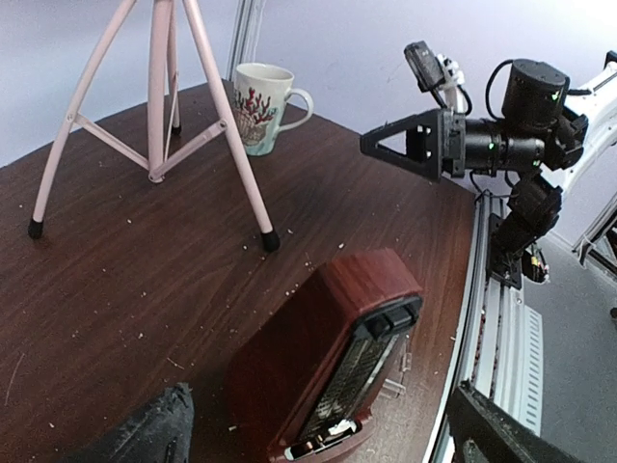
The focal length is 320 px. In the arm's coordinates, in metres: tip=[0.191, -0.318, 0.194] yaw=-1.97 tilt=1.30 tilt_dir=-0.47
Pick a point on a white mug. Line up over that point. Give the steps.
White mug: pixel (262, 86)
Where the gripper would land: below the picture
Offset right in the picture ≈ -0.081 m
Offset up in the picture ≈ 0.437 m
Picture right, in the arm's axes = (cos(yaw), sin(yaw)) = (cos(-1.97), sin(-1.97)) = (-0.389, -0.921)
Picture up, in the arm's axes = (-sin(yaw), cos(yaw)) = (0.921, -0.389)
Move = offset right × picture right + offset up × picture up = -0.081 × (-0.389, -0.921) + 0.437 × (0.921, -0.389) = (0.434, -0.095) m
Target = tip + move = (0.191, -0.318) + (0.434, -0.095) = (0.625, -0.413) m
Length of the move = √(0.434² + (-0.095)²) = 0.444 m
Lined up already (within 0.02 m)? 0.444 ≥ 0.02, so no
